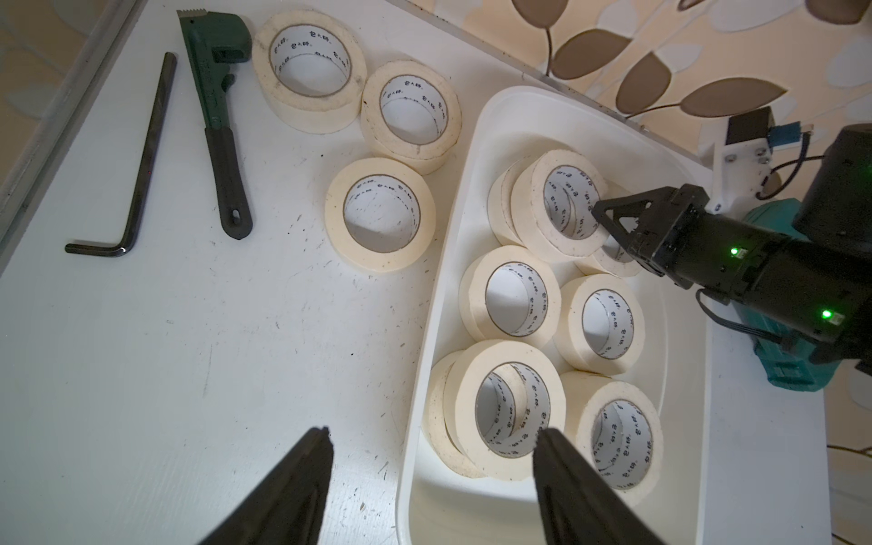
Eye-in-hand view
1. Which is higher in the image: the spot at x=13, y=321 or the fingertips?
the spot at x=13, y=321
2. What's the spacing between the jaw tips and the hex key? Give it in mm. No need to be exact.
342
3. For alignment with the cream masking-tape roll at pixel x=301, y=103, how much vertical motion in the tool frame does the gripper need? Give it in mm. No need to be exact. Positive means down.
-90
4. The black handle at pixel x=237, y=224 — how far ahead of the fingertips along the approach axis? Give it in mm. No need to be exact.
227
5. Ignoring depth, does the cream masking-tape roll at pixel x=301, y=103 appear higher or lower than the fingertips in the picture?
higher
